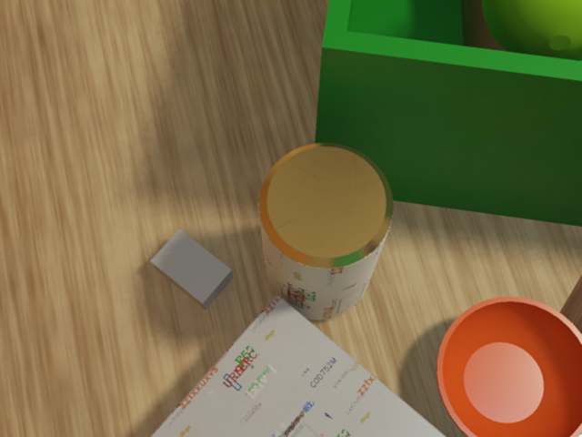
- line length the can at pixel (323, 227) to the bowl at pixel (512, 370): 17.4 cm
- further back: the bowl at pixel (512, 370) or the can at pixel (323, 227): the bowl
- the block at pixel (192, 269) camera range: 46.8 cm
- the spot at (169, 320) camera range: 47.6 cm
